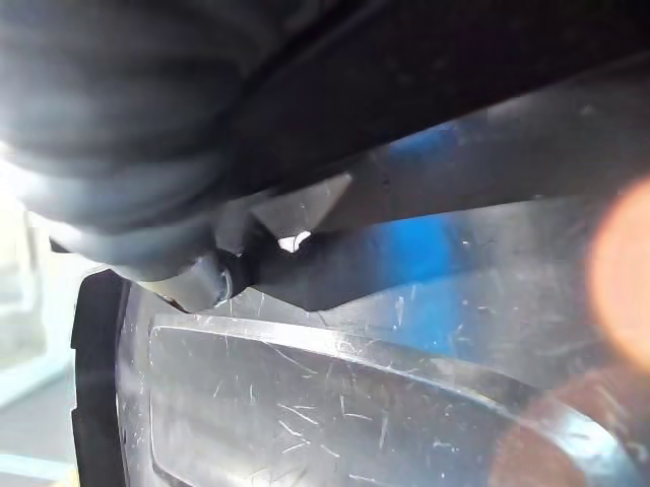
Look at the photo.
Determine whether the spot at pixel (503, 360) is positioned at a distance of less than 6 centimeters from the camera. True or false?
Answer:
False
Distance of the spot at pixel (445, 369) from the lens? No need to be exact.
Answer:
10 centimeters
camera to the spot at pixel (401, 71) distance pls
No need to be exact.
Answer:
6 centimeters
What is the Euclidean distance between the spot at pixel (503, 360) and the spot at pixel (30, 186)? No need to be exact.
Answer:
12 centimeters
